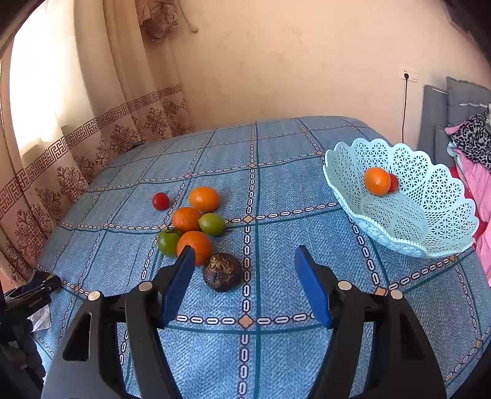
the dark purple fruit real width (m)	0.036
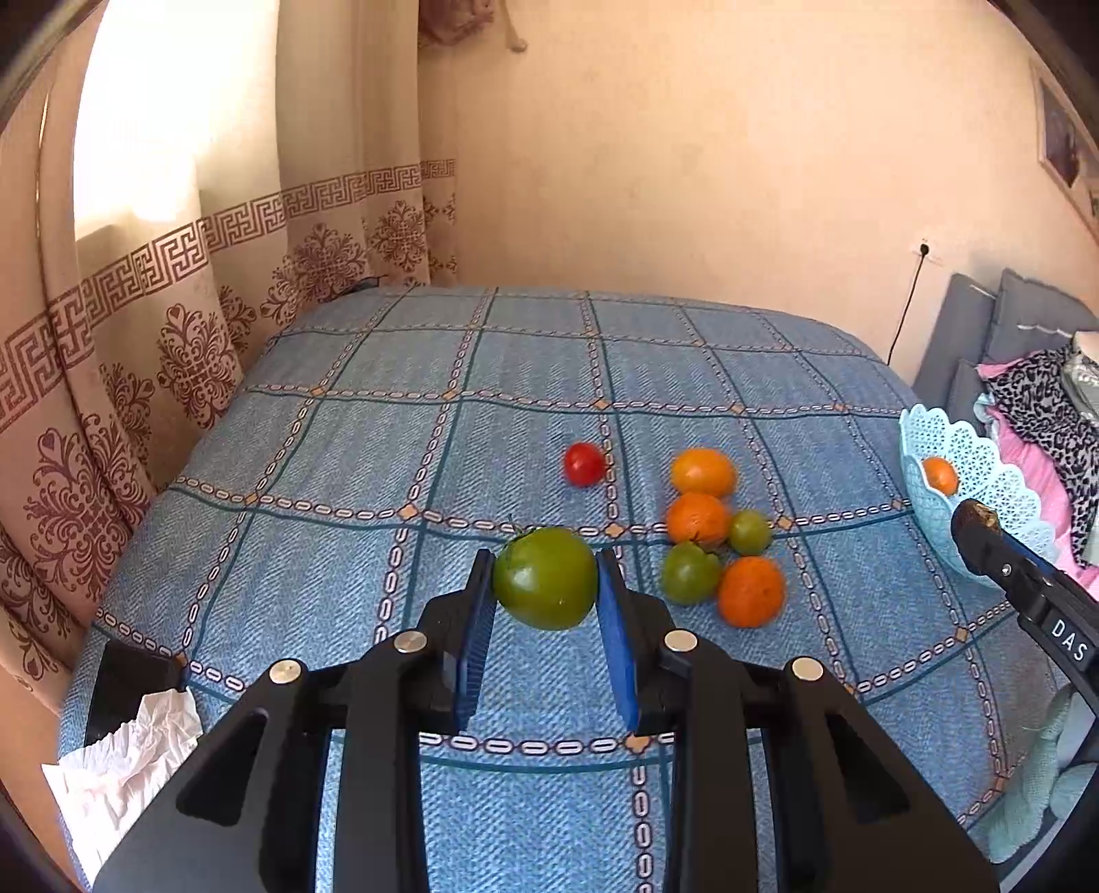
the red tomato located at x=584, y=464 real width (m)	0.029
